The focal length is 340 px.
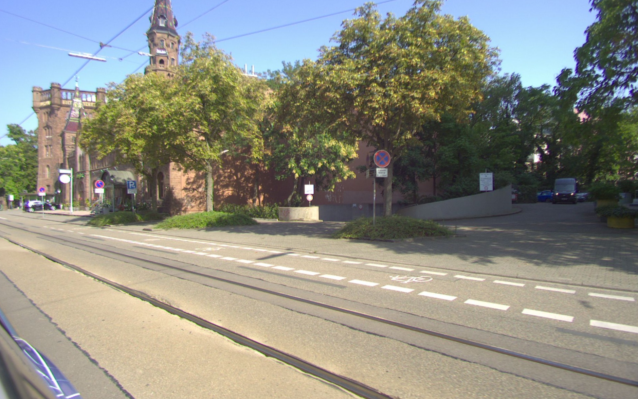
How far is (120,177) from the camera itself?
109 ft

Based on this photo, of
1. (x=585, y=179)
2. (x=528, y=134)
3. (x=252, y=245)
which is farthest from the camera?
(x=585, y=179)

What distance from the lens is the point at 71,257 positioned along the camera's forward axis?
9300 mm

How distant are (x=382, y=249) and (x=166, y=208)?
25614 mm

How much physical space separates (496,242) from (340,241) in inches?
201

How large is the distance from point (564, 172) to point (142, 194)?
63.7m

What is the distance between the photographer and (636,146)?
52037mm

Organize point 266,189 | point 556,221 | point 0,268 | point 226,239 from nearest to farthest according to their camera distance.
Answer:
point 0,268, point 226,239, point 556,221, point 266,189

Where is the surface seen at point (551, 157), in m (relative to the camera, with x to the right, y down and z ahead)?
(39.50, -6.99, 58.09)

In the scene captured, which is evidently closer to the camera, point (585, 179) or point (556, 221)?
point (556, 221)

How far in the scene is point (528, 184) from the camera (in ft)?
154

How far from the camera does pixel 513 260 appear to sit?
8063 mm

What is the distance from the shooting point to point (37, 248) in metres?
11.3

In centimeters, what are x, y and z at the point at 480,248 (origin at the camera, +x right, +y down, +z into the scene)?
(468, 139, 989)

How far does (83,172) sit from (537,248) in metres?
52.5

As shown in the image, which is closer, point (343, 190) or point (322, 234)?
point (322, 234)

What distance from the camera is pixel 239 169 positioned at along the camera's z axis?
106ft

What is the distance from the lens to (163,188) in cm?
3138

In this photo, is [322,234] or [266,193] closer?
[322,234]

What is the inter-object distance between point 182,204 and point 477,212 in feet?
79.6

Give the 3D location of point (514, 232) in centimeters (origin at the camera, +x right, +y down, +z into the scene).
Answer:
(785, 129, 1376)

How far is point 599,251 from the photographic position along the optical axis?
8.98 meters

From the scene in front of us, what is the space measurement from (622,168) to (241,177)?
6422 cm
